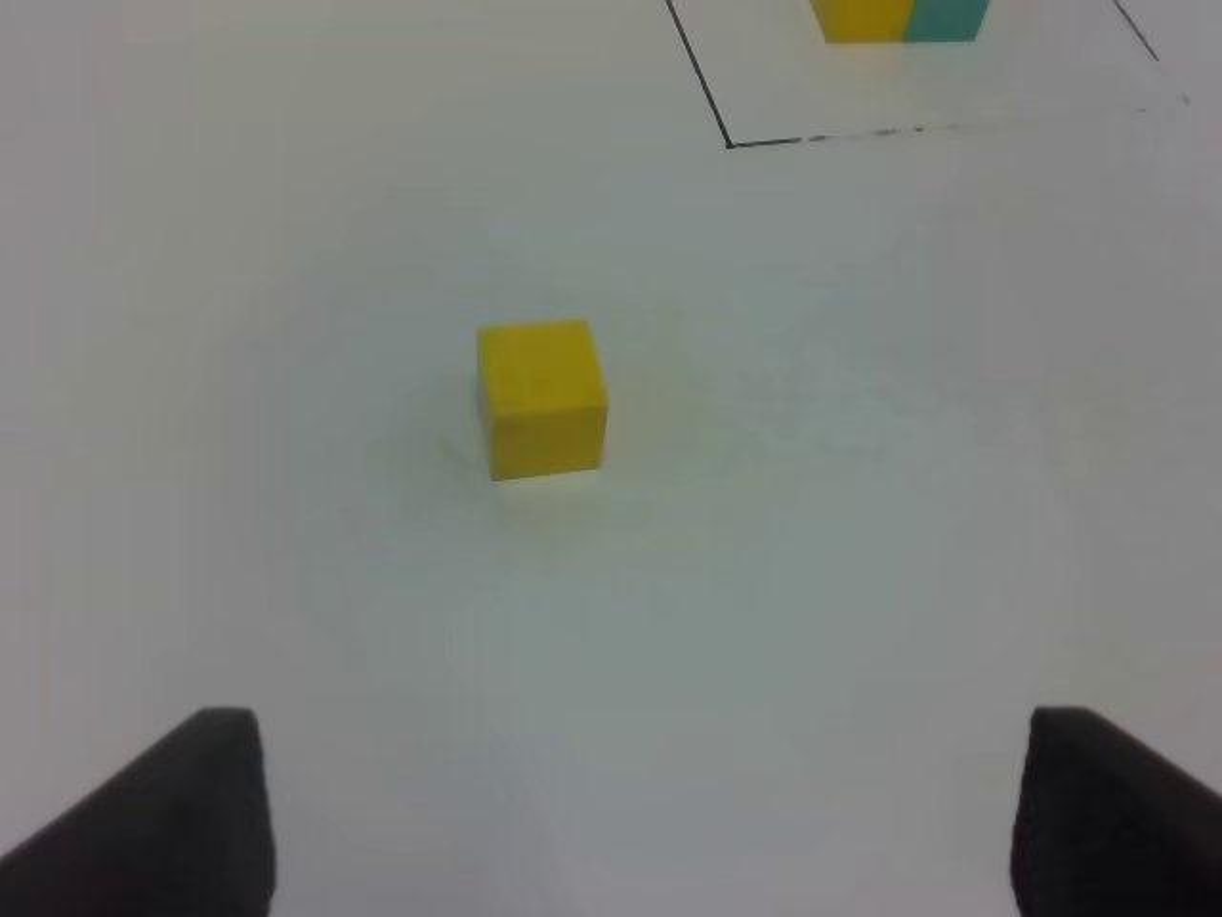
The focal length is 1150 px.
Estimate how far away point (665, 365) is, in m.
0.439
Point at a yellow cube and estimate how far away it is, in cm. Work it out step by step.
Position in the image: (541, 377)
Edges: (536, 324), (551, 473)
Apparent span = sqrt((551 - 536)^2 + (473 - 324)^2) = 150 px
True span: about 5.1 cm
Distance = focal length * true span / apparent span = 1150 * 5.1 / 150 = 39.1 cm
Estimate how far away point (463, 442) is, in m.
0.411
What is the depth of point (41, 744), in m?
0.337
